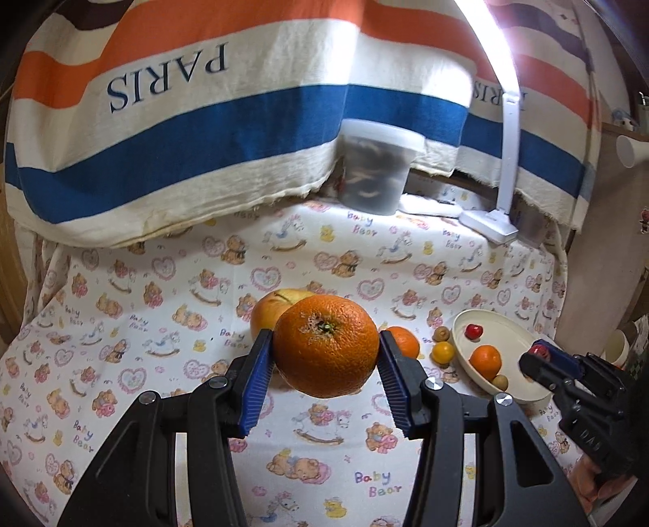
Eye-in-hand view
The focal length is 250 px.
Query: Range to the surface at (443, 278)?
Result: 328 mm
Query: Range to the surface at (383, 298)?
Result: 328 mm
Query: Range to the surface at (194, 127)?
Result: 176 mm
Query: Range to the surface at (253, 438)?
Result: 170 mm
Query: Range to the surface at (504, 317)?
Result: 344 mm
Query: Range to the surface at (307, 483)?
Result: 141 mm
